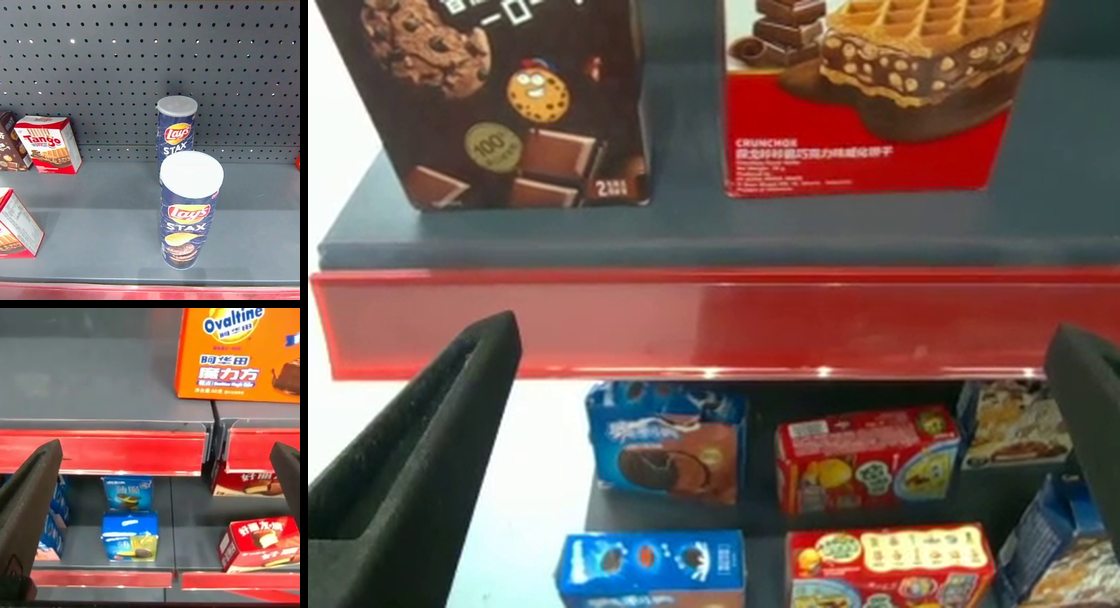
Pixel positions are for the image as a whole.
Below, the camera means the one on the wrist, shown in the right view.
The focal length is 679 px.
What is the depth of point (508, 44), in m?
0.201
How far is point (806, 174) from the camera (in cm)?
23.7
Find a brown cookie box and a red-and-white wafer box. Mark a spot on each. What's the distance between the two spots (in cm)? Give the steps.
Brown cookie box: at (491, 93), depth: about 21.2 cm
Red-and-white wafer box: at (872, 93), depth: about 21.5 cm
Gap across the image: about 12.1 cm
Depth gap = 21.5 - 21.2 = 0.3 cm
Total distance = sqrt(gap across the image^2 + depth gap^2) = sqrt(12.1^2 + 0.3^2) = 12.1 cm
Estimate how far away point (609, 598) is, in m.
0.488
